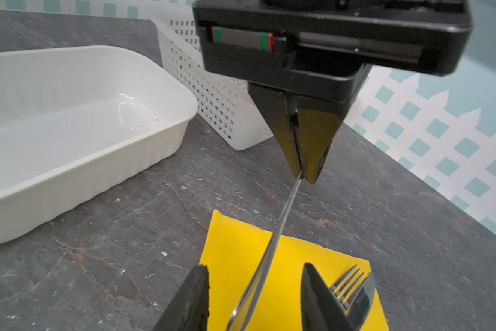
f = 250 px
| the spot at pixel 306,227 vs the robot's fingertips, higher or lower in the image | higher |
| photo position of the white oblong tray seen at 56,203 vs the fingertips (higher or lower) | higher |
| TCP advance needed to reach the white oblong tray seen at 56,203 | 9.7 cm |
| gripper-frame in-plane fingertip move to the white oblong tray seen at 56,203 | left 15.5 cm / down 4.6 cm |
